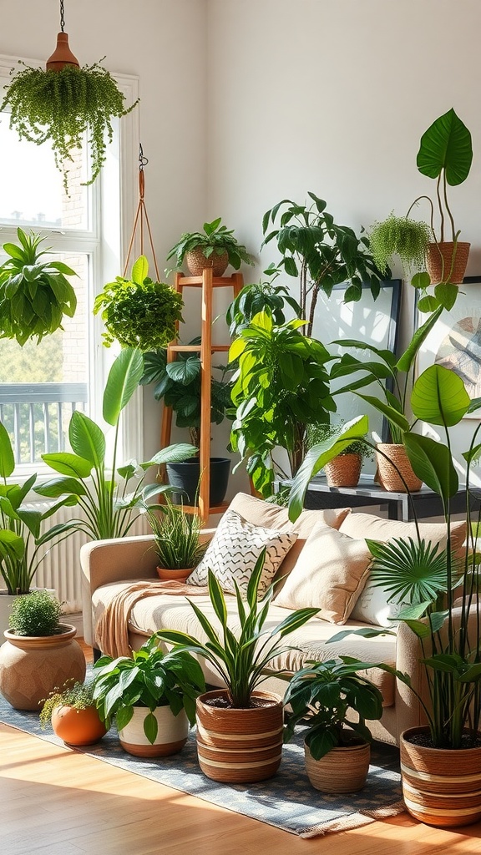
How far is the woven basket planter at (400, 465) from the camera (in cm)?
460.2
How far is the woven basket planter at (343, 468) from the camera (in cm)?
486.7
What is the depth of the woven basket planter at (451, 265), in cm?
452.7
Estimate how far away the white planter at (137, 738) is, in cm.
384.0
